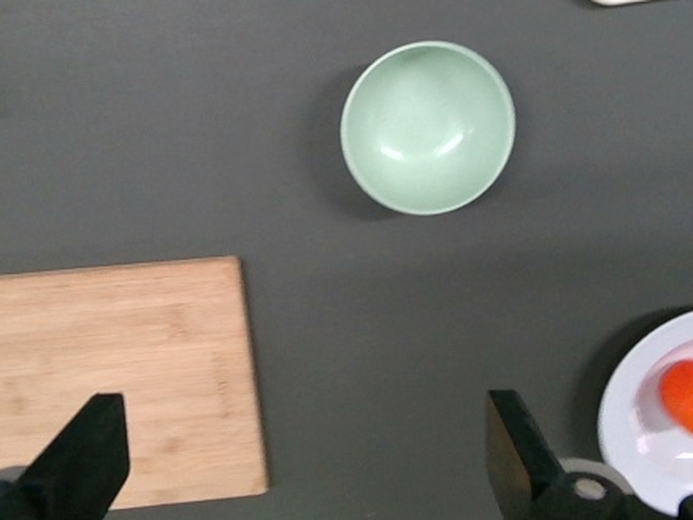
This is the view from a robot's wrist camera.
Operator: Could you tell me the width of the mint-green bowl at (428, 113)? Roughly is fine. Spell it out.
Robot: fourteen centimetres
